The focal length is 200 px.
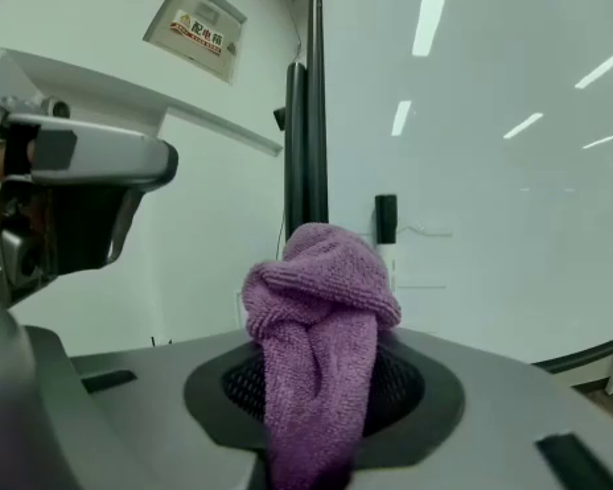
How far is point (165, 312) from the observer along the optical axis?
2.242ft

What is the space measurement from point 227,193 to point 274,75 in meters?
0.800

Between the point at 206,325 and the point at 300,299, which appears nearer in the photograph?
the point at 300,299

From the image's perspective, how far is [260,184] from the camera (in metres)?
1.067

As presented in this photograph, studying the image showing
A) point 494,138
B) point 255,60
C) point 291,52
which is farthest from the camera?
point 291,52

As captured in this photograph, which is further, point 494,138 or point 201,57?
point 201,57

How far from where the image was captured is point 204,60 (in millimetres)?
656

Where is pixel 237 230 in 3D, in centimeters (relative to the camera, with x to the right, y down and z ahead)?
(-33.8, -6.7, 95.4)

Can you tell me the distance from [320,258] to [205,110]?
36.63 inches

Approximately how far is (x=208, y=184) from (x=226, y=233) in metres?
0.235

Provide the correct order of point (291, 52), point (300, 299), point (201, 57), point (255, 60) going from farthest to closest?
point (291, 52) > point (255, 60) > point (201, 57) > point (300, 299)

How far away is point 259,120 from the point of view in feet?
3.067

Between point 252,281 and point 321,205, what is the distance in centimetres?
11.5

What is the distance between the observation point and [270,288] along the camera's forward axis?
0.247 ft

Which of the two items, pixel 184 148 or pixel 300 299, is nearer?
pixel 300 299

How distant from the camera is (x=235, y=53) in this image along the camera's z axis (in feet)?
2.550

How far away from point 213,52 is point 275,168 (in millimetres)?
723

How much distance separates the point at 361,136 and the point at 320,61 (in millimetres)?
97

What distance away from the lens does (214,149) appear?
81.0cm

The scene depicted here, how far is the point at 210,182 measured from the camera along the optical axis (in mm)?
818

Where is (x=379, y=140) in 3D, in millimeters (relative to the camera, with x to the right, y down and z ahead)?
(82, -118, 198)

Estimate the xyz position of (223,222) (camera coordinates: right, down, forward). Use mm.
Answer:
(-381, -98, 891)

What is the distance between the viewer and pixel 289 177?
18.0 cm
